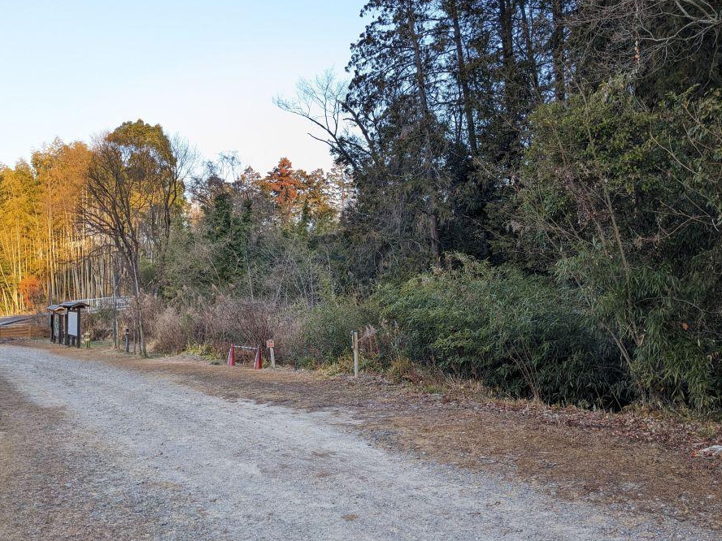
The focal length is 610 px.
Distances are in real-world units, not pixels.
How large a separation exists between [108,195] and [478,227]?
13.6 m

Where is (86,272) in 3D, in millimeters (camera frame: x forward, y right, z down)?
(43990, -19739, 145)

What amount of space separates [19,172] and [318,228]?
1247 inches

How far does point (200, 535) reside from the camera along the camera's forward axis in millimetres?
4366

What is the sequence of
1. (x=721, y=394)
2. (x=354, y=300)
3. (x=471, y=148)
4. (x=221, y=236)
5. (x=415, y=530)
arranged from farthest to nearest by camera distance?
1. (x=221, y=236)
2. (x=471, y=148)
3. (x=354, y=300)
4. (x=721, y=394)
5. (x=415, y=530)

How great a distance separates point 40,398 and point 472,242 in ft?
46.5

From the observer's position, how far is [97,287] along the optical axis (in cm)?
4360

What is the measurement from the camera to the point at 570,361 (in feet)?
31.3

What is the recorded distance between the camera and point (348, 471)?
583cm

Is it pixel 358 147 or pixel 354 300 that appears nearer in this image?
pixel 354 300

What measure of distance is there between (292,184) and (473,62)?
26189 millimetres

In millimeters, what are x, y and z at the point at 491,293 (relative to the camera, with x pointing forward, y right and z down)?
(10479, 2258, 401)

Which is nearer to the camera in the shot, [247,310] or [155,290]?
[247,310]

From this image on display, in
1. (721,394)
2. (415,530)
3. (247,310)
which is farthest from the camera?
(247,310)

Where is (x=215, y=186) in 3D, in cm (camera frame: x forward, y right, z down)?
(3313, -789, -458)

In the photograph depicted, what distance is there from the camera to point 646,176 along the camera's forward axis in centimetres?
756

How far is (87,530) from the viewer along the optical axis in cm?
458

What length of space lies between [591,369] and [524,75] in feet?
40.4

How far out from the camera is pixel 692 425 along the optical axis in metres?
7.11

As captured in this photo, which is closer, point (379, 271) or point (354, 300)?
point (354, 300)

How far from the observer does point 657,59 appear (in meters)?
11.5

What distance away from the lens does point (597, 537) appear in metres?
4.03

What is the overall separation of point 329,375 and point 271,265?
1213cm
